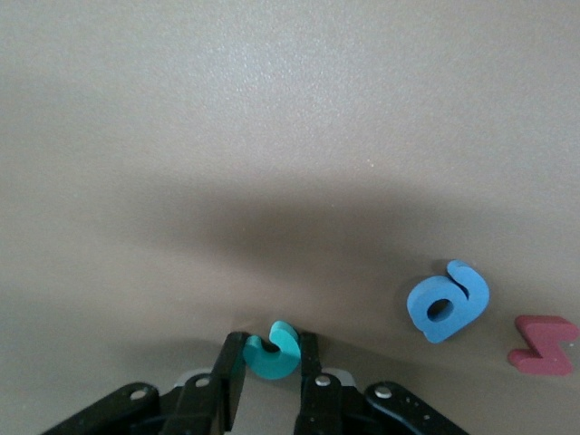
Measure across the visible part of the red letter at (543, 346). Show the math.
Real span: about 2.5 cm
Endpoints: (538, 374), (549, 316)
Span in the image = sqrt((549 - 538)^2 + (374 - 316)^2) = 59 px
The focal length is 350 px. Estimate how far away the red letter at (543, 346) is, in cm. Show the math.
Depth = focal length * real span / span in the image = 350 * 2.5 / 59 = 14.8 cm
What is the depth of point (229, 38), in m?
0.132
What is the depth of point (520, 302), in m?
0.152
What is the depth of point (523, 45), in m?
0.129
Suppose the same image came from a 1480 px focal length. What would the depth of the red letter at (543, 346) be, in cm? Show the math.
Depth = focal length * real span / span in the image = 1480 * 2.5 / 59 = 62.7 cm
